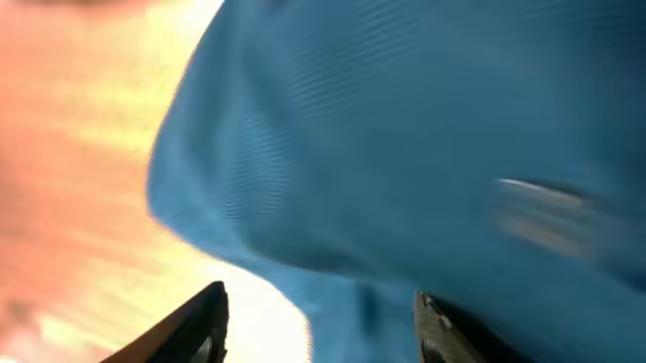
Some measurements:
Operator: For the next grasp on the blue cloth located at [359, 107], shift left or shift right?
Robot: right
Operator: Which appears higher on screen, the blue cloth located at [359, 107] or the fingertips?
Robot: the blue cloth located at [359, 107]
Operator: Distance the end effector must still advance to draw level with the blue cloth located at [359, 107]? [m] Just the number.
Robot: 0.05
